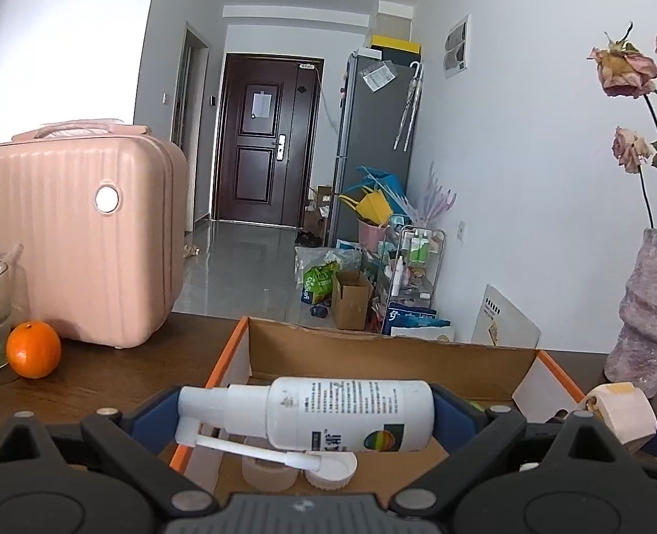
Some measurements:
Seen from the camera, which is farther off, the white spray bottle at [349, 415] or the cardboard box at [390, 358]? cardboard box
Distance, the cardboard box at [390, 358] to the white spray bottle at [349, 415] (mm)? 272
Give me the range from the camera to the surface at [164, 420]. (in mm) 113
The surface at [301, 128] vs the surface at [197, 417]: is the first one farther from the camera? yes
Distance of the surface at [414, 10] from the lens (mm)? 2931
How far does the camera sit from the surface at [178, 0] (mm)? 2448
